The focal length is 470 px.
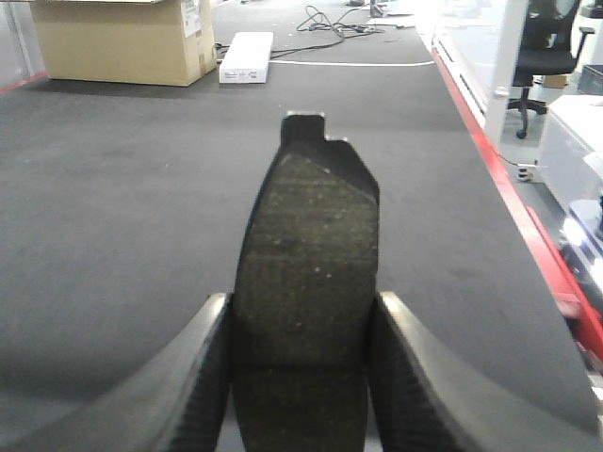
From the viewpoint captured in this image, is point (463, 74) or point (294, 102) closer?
point (294, 102)

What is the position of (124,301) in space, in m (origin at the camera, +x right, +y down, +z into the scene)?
(-0.207, 0.107, 0.550)

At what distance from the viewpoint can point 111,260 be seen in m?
0.62

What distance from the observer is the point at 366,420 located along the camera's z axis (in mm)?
131

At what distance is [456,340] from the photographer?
492 mm

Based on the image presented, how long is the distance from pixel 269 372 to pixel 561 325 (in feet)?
1.60

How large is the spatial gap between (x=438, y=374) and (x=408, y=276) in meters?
0.52

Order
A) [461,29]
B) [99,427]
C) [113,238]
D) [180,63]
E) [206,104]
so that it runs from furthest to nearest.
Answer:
[461,29] > [180,63] > [206,104] > [113,238] > [99,427]

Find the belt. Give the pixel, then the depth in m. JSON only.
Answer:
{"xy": [123, 188], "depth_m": 0.798}

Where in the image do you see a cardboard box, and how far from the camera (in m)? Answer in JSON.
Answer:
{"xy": [118, 42], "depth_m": 1.303}

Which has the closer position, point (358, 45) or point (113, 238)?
point (113, 238)

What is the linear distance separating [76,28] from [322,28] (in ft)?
3.83

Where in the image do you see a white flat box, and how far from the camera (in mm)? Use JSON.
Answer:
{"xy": [246, 56], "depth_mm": 1446}

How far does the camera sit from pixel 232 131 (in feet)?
3.39

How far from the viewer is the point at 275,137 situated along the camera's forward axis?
0.97m

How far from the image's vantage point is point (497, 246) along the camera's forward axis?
0.64 m

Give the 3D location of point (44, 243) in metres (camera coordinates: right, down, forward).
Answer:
(-0.359, 0.046, 0.657)

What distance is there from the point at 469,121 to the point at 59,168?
2.839 ft

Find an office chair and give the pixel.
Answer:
[546,42]

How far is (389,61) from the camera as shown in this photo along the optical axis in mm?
1593

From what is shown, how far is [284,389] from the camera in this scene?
0.13 metres
